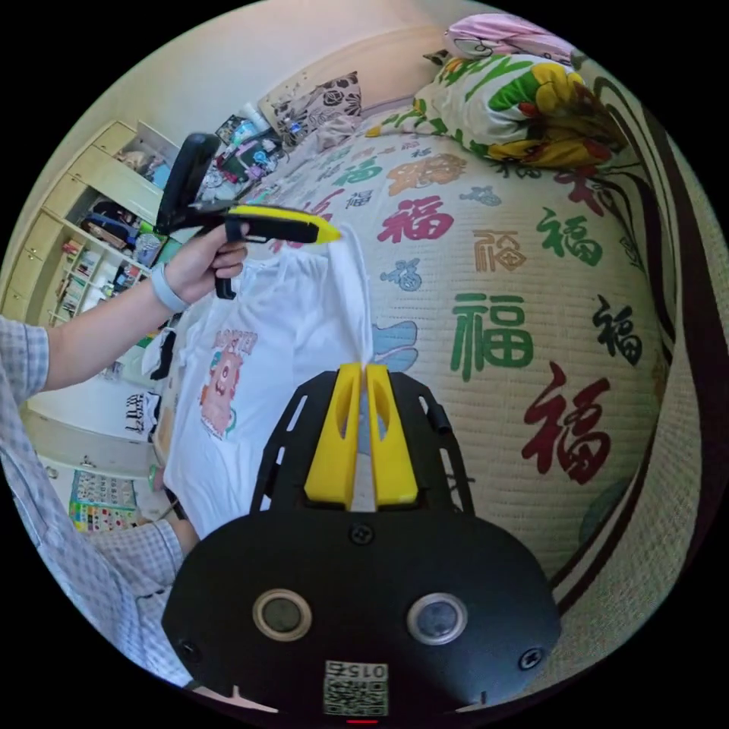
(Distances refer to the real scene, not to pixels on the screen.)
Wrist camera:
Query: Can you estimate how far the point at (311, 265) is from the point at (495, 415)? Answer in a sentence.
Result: The real-world distance between the point at (495, 415) and the point at (311, 265) is approximately 36.0 cm.
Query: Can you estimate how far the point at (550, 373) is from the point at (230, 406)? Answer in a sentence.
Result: The real-world distance between the point at (230, 406) and the point at (550, 373) is approximately 46.8 cm.
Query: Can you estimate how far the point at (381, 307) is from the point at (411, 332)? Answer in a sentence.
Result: The real-world distance between the point at (411, 332) and the point at (381, 307) is approximately 5.4 cm.
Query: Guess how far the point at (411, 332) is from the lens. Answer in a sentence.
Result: In camera coordinates, the point at (411, 332) has a depth of 23.4 cm.
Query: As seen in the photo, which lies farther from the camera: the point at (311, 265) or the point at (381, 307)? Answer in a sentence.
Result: Of the point at (311, 265) and the point at (381, 307), the one sitting further away is the point at (311, 265).
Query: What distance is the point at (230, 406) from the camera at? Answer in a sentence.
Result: The z-distance from the camera to the point at (230, 406) is 34.0 cm.
